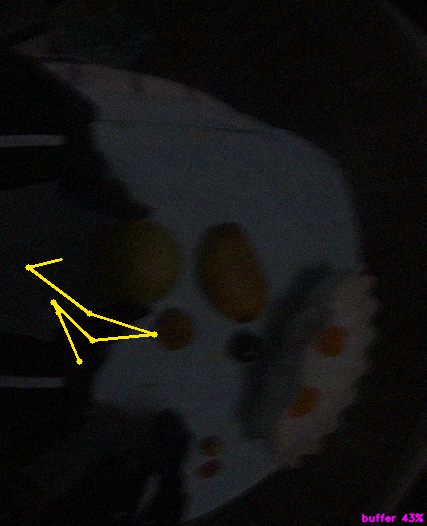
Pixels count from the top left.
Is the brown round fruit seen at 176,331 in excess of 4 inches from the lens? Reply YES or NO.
YES
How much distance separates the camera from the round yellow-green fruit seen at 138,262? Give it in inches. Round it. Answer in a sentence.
The z-distance from the camera to the round yellow-green fruit seen at 138,262 is 3 inches.
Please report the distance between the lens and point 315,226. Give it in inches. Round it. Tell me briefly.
The picture puts point 315,226 at a depth of 10 inches.
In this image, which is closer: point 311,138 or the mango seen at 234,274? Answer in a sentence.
Between point 311,138 and the mango seen at 234,274, the one closer to the camera is the mango seen at 234,274.
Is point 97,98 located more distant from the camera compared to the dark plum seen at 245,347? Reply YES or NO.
NO
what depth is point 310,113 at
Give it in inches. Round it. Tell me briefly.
Measured from the camera, point 310,113 is 13 inches away.
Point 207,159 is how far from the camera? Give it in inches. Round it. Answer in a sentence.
Seen from the camera, point 207,159 lies at a depth of 6 inches.
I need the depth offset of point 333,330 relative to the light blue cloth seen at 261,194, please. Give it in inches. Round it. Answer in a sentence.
The depth of point 333,330 exceeds that of the light blue cloth seen at 261,194 by 2 inches.
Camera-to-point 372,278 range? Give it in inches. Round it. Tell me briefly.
Point 372,278 sits 10 inches from the camera.
